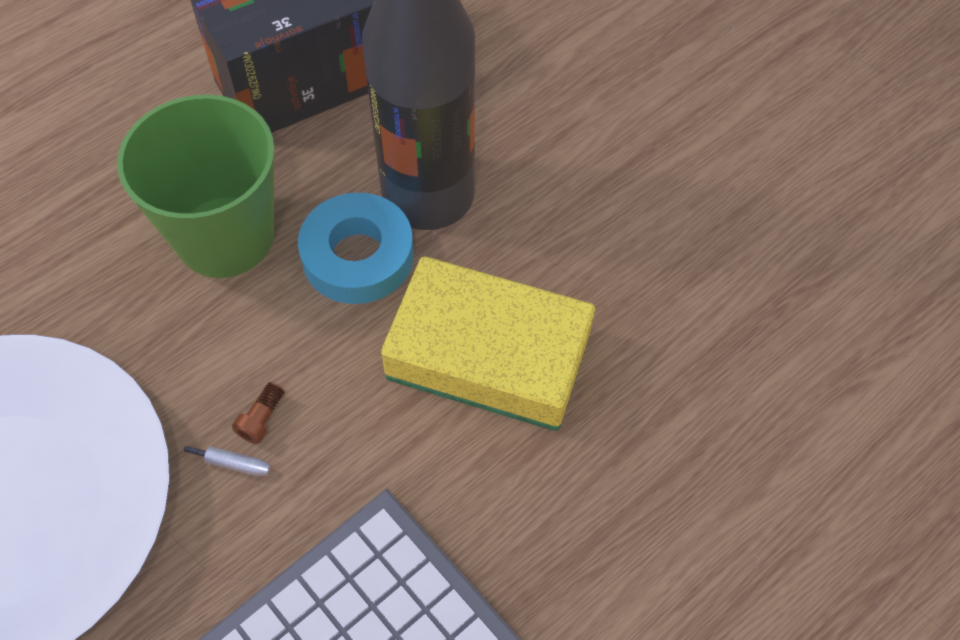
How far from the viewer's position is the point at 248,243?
2.077 feet

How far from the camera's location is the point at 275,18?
661 millimetres

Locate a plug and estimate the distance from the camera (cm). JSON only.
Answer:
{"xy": [232, 460], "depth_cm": 59.1}

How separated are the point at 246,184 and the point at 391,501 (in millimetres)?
227

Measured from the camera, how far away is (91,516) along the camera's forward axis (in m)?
0.58

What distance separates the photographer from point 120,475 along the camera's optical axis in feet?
1.93

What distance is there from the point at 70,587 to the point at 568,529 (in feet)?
0.86

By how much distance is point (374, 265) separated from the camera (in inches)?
25.29

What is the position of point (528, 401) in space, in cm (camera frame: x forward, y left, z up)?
(58.8, -2.6, -4.4)

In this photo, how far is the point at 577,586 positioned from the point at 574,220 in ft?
0.77

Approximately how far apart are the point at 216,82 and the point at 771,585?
47.6 centimetres

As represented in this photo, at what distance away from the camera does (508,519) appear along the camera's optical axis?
58.5cm

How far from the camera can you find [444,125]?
1.950ft

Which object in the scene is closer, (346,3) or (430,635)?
(430,635)

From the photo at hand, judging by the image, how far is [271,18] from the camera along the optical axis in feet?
2.17

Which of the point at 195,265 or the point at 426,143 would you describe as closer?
the point at 426,143

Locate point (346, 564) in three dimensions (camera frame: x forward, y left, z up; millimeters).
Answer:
(555, 69, -126)

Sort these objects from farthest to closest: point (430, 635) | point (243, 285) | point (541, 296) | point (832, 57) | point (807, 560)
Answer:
point (832, 57)
point (243, 285)
point (541, 296)
point (807, 560)
point (430, 635)
